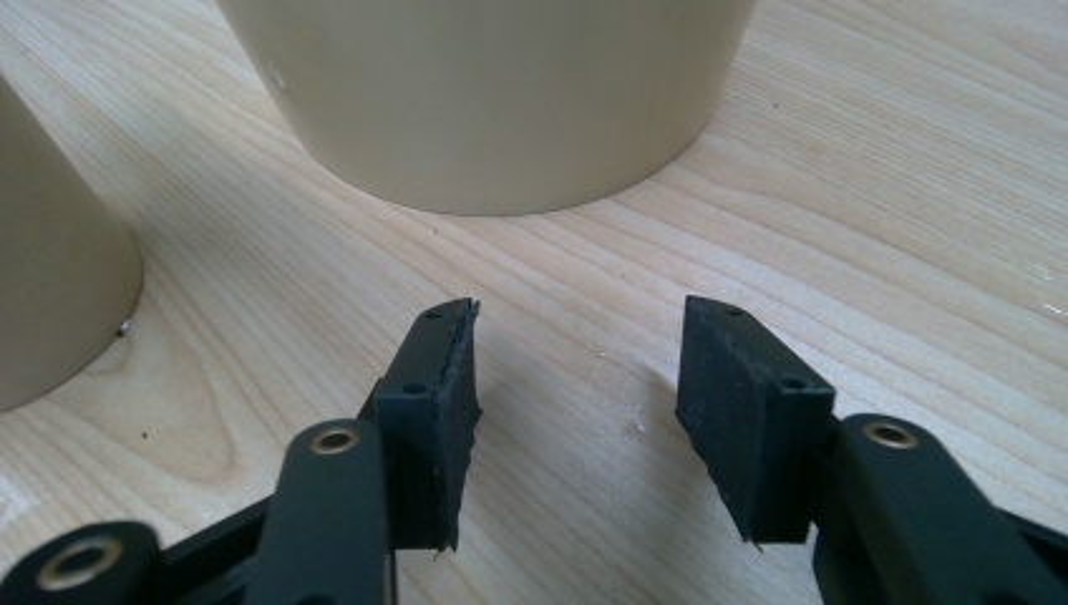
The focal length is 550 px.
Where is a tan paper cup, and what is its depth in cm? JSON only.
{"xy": [477, 107], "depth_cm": 10.8}
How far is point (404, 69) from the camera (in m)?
0.102
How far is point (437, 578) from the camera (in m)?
0.095
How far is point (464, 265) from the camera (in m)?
0.129
